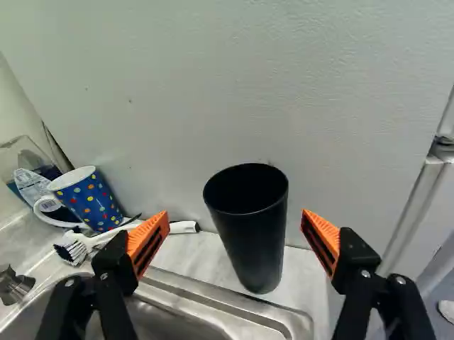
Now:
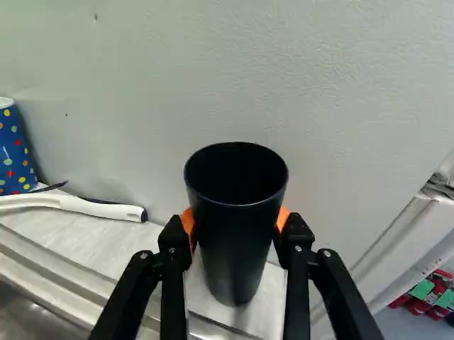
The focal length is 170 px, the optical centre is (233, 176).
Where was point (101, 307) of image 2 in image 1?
[181, 297]
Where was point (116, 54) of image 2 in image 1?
[150, 120]
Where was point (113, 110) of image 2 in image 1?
[157, 157]
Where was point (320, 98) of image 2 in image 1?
[300, 106]
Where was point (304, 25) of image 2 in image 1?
[267, 59]
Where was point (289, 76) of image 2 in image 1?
[269, 98]
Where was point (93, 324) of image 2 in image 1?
[180, 308]
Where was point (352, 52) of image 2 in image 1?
[312, 65]
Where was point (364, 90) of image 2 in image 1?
[335, 89]
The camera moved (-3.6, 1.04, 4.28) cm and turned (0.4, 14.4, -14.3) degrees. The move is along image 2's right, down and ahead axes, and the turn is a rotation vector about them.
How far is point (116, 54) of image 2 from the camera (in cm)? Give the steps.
Same point in image 1: (150, 120)
Lens distortion: small
With the camera's turn undone = (150, 120) rotated by (-0.4, -14.4, 14.3) degrees = (110, 85)
Parallax in y = 85 - 54 = 31 px
Pixels from centre = 85 - 176 = -91 px
Depth = (focal length * move down - pixels from centre * move ahead) / parallax = (170 * 1.04 - (-91) * 4.28) / 31 = (176.8 - (-389.48)) / 31 = 566.28 / 31 = 18.3 cm
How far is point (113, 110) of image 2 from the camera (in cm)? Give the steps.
Same point in image 1: (157, 157)
Lens distortion: small
With the camera's turn undone = (157, 157) rotated by (-0.4, -14.4, 14.3) degrees = (107, 128)
Parallax in y = 128 - 110 = 18 px
Pixels from centre = 128 - 176 = -48 px
Depth = (focal length * move down - pixels from centre * move ahead) / parallax = (170 * 1.04 - (-48) * 4.28) / 18 = (176.8 - (-205.44)) / 18 = 382.24 / 18 = 21.2 cm
